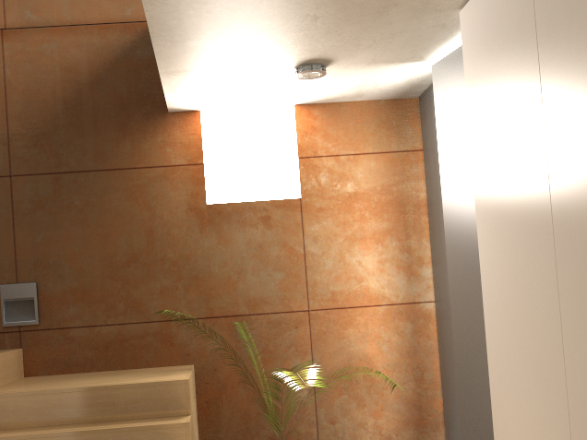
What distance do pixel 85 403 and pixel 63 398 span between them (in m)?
0.11

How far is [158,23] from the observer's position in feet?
11.8

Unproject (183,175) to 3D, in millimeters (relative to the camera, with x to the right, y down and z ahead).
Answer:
(-697, -278, 5161)

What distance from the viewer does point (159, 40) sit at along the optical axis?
3.81 metres

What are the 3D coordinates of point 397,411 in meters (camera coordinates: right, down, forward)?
(0.65, 1.21, 5.13)

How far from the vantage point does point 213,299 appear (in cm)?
510

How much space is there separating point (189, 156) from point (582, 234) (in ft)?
9.91

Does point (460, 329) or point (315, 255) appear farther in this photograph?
point (315, 255)

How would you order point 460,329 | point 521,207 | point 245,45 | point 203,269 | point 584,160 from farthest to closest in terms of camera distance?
point 203,269 → point 460,329 → point 245,45 → point 521,207 → point 584,160

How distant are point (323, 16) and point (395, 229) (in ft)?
6.27

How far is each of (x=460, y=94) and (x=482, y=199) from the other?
86 centimetres

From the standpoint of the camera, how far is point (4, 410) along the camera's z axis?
3952 mm

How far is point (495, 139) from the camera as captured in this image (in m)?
3.38

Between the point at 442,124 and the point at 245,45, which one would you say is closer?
the point at 245,45

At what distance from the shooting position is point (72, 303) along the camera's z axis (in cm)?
501

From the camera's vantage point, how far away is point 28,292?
16.3 feet

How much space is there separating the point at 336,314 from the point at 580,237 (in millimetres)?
2641

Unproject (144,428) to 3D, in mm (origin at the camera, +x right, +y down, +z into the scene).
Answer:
(-700, 980, 3767)

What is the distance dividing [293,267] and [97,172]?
137 cm

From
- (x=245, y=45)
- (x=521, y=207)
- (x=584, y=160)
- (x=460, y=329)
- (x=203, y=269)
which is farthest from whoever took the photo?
(x=203, y=269)

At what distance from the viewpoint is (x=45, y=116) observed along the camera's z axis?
5117 mm

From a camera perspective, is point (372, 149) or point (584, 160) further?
point (372, 149)

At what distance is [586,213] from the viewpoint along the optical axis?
103 inches
